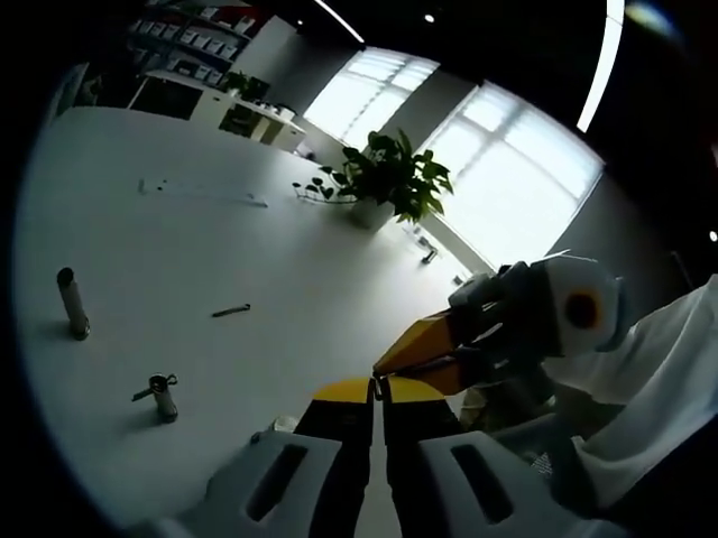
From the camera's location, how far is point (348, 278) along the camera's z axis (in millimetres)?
479

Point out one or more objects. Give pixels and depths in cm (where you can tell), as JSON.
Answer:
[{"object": "bare pin", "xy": [73, 304]}, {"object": "loose cotter pin", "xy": [232, 311], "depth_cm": 23.9}]

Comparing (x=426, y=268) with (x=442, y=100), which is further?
(x=442, y=100)

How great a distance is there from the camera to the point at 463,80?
208.6 cm

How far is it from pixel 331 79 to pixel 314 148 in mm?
1524

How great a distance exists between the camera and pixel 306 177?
2.877 feet

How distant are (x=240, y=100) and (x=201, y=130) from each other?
104.01 inches

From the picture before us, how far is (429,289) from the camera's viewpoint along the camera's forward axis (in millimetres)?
770

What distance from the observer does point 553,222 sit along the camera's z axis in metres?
1.88

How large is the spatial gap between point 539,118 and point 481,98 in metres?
0.74

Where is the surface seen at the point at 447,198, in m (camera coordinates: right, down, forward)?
(0.790, -0.821, 2.414)

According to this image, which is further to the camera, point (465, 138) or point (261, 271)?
point (465, 138)

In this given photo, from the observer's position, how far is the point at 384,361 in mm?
126

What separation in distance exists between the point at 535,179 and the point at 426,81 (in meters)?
1.88

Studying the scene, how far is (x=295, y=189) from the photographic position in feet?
2.20

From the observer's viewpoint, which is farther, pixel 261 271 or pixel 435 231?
pixel 435 231

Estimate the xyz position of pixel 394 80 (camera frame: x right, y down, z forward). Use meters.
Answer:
(0.294, -2.859, 2.628)

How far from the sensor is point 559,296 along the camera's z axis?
122 millimetres
